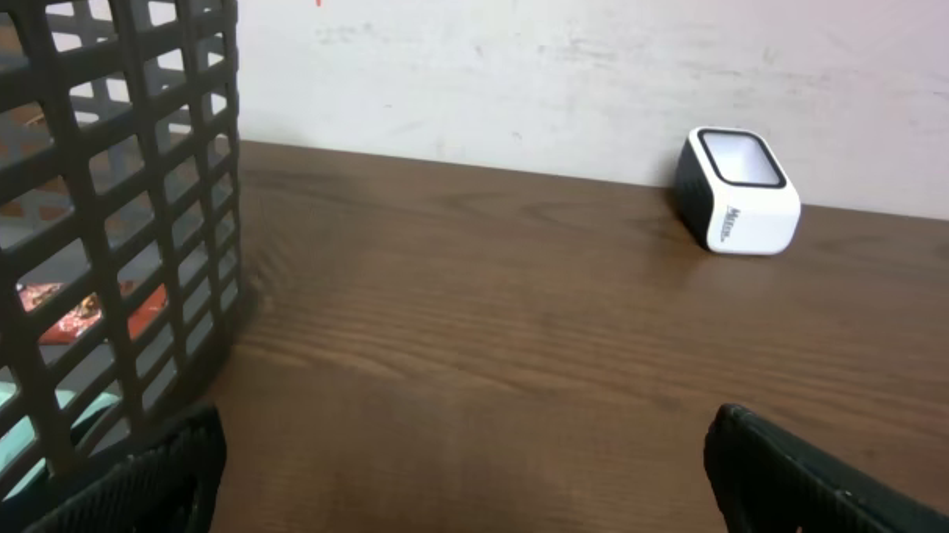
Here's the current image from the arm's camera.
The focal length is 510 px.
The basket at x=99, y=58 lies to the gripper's left.
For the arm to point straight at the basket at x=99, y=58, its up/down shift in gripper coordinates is 2 in up.
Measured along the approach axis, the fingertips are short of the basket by 4 in.
